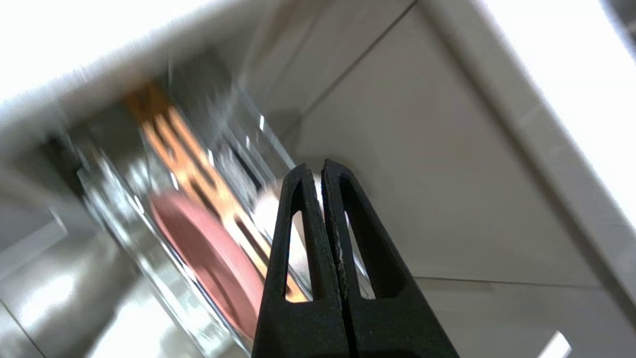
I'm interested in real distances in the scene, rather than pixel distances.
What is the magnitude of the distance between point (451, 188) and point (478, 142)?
0.082 meters

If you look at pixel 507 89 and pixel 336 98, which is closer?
pixel 507 89

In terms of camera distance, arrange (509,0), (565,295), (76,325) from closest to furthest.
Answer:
(509,0) → (565,295) → (76,325)

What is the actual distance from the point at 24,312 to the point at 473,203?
94.3cm

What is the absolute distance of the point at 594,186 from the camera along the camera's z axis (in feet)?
1.060

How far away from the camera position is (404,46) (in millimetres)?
406

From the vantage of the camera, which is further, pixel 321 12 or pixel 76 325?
pixel 76 325

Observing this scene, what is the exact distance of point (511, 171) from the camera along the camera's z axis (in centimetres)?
39.2

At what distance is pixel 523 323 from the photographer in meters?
0.517

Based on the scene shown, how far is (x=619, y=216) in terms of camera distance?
1.064 feet

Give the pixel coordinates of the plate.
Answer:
[208, 258]

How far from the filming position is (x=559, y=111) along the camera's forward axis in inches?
12.25

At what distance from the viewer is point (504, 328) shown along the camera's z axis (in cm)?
55.6

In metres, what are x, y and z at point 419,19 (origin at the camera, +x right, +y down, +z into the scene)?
(0.089, -0.140, 0.373)

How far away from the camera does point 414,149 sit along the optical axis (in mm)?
484

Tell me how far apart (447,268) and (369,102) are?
10.21 inches

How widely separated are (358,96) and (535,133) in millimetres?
217

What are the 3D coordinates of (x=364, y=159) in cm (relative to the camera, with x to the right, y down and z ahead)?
(6.3, -2.5, 57.7)
